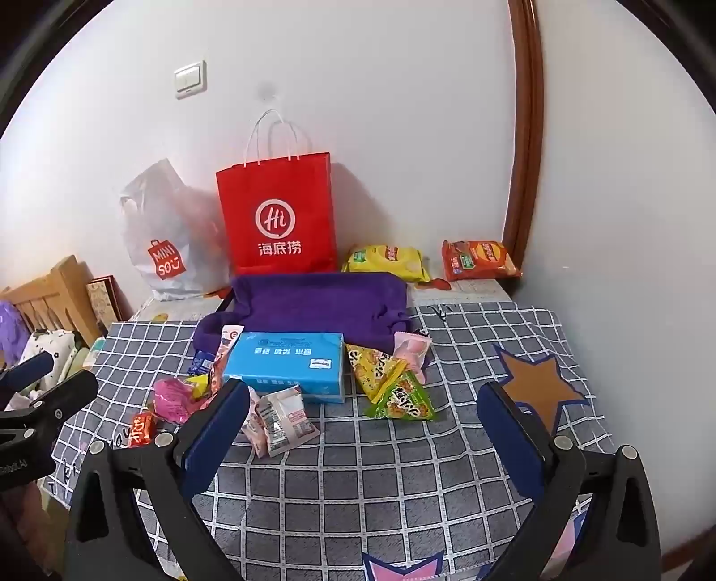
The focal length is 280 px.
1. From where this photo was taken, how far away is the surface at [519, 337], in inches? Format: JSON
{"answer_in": 17.2}
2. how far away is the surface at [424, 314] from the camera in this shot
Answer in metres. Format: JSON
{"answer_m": 0.492}
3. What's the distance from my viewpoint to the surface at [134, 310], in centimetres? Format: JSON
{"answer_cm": 73.9}
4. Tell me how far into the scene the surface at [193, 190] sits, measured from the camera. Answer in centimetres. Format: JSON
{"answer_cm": 54.9}
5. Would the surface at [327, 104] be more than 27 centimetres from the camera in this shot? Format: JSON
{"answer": true}
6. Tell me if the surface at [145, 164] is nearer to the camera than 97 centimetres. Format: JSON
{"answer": true}
